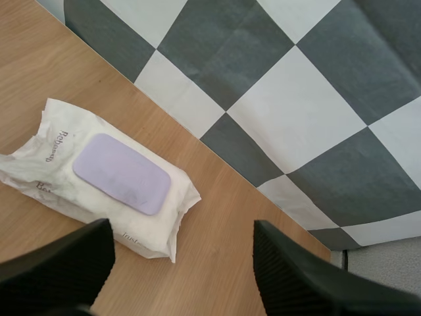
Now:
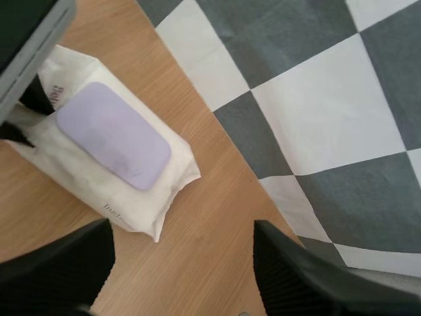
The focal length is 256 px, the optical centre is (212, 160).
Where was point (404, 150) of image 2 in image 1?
[366, 125]
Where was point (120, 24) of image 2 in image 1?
[105, 87]
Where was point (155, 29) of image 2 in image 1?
[134, 84]
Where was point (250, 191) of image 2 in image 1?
[252, 199]
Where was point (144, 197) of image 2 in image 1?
[157, 220]
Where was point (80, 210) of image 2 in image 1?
hidden
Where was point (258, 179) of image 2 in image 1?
[256, 187]
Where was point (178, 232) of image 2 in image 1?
[195, 250]
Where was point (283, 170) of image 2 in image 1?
[274, 173]
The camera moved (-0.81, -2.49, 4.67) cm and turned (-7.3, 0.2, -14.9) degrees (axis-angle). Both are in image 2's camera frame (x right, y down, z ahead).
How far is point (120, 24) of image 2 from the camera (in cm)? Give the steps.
In image 1: (105, 87)
Lens distortion: small
Corrected for the turn = (105, 87) rotated by (7.3, -0.2, 14.9) degrees = (126, 23)
Parallax in x = 126 − 120 = 6 px, too small to triangulate
Depth ≈ 35.4 cm
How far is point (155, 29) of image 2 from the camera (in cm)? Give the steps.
In image 1: (134, 84)
Lens distortion: small
Corrected for the turn = (134, 84) rotated by (7.3, -0.2, 14.9) degrees = (157, 28)
Parallax in x = 157 − 155 = 2 px, too small to triangulate
Depth ≈ 39.0 cm
